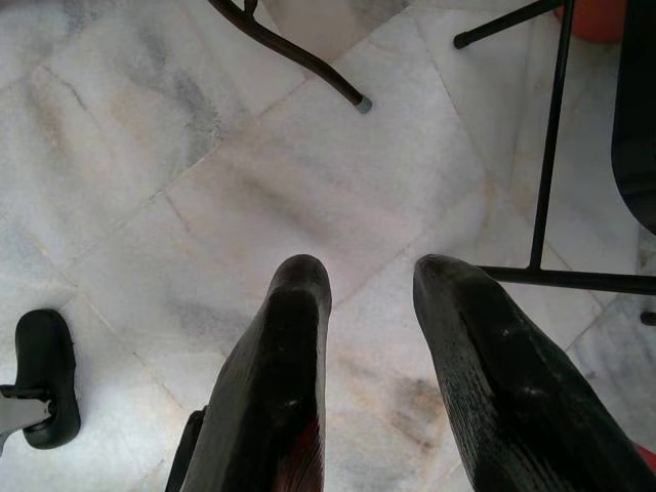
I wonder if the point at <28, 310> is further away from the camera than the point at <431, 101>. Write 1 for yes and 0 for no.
0
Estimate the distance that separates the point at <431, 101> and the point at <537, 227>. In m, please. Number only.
0.30
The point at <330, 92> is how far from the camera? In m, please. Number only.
0.70
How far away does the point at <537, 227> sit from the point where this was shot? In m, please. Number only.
0.56
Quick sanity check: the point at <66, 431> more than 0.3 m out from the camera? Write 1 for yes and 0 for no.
1
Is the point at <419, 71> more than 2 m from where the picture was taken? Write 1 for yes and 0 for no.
0
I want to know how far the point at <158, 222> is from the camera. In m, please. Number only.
0.65
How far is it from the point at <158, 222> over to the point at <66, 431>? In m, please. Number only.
0.33
